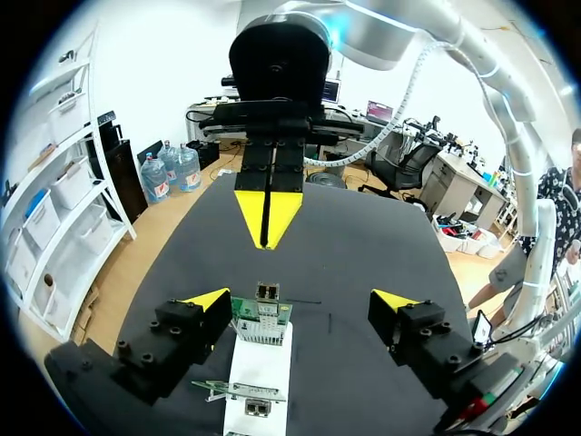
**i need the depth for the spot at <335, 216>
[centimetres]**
46.8 centimetres

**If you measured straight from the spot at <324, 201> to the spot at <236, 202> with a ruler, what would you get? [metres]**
0.231 metres

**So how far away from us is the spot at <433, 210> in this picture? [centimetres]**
156.7 centimetres

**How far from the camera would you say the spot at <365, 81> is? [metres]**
2.074 metres

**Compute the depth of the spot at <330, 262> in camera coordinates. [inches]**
14.3 inches

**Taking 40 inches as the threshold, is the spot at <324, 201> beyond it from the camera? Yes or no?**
no

